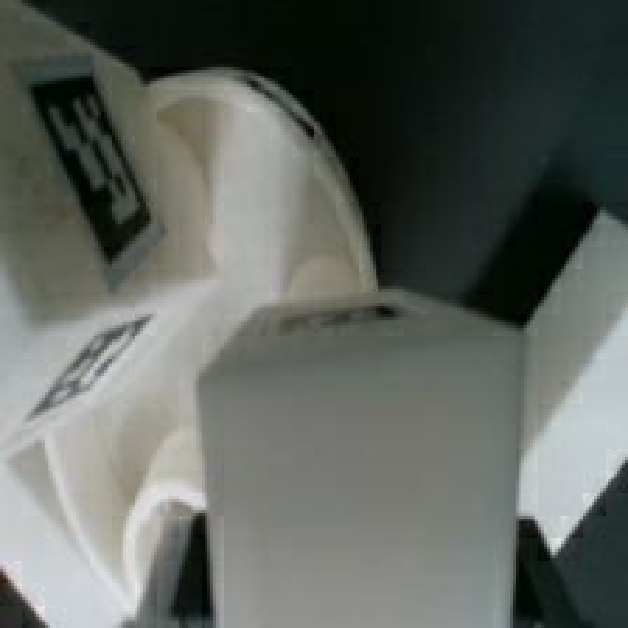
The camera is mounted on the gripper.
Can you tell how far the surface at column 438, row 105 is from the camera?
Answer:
I'd estimate 137 mm.
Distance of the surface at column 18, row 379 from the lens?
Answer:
Looks like 65 mm.
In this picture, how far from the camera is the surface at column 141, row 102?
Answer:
I'd estimate 109 mm.
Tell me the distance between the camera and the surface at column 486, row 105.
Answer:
137 mm or so.
